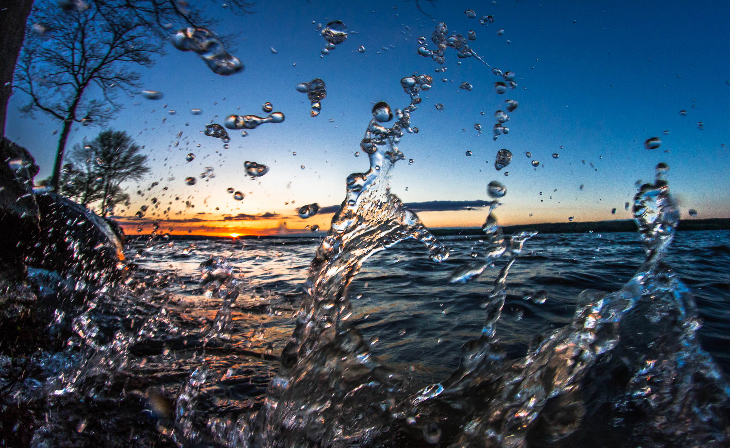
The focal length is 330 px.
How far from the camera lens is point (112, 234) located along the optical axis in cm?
438

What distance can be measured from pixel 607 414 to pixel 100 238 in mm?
5031

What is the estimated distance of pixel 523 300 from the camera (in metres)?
3.64

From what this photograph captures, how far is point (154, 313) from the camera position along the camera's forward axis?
3.29 m

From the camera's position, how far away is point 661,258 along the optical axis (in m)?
2.52

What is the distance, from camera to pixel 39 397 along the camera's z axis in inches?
69.7

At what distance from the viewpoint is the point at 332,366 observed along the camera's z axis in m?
2.08

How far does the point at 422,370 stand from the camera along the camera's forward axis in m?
2.16

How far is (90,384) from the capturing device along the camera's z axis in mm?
1902

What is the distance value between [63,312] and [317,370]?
8.09ft

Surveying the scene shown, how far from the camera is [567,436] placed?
5.15ft

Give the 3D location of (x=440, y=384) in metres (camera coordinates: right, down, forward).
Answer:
(0.44, 0.95, 1.96)

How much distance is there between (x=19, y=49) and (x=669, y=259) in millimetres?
10159

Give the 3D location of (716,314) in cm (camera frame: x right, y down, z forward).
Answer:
(336, 87, 320)

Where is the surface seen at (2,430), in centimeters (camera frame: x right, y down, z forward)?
(-170, 97, 156)

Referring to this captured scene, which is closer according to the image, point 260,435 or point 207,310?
point 260,435

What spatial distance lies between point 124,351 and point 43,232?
1805mm

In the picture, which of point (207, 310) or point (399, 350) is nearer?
point (399, 350)

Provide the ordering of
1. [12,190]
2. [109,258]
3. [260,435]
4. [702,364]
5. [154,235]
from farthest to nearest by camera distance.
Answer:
[154,235] > [109,258] > [12,190] > [702,364] > [260,435]

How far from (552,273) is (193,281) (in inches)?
214

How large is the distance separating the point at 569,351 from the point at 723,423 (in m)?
0.67

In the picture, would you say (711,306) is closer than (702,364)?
No

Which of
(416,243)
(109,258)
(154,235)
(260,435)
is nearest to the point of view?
(260,435)
